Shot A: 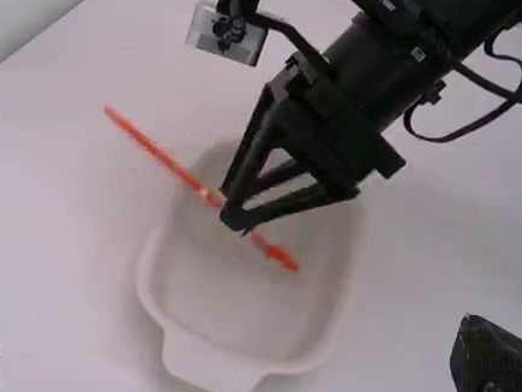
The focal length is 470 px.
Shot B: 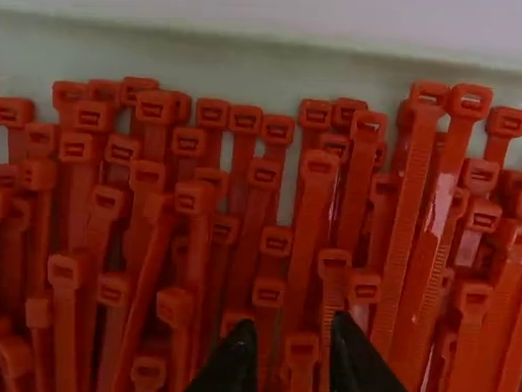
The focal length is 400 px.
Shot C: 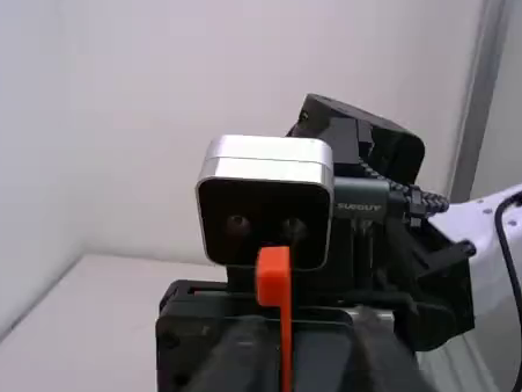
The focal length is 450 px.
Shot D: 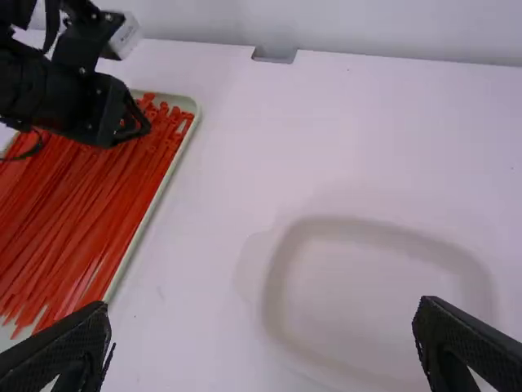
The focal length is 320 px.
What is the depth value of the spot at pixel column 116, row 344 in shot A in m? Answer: approximately 0.315 metres
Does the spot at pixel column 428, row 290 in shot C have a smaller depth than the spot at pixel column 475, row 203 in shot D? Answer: yep
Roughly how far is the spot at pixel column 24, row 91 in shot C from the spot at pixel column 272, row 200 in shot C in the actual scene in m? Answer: approximately 0.807 metres
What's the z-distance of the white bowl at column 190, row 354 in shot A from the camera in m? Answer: approximately 0.278 metres
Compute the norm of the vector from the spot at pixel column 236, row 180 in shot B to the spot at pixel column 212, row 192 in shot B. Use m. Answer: approximately 0.009 metres
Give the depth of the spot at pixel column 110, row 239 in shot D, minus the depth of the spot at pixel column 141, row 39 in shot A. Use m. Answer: -0.202 metres
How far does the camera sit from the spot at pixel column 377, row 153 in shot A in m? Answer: approximately 0.242 metres
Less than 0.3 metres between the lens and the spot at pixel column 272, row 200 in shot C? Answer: yep
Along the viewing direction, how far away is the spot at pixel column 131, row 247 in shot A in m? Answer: approximately 0.367 metres
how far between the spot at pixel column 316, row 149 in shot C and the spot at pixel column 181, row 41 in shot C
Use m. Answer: approximately 0.785 metres
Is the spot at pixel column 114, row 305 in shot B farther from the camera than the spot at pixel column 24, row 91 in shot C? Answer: nope
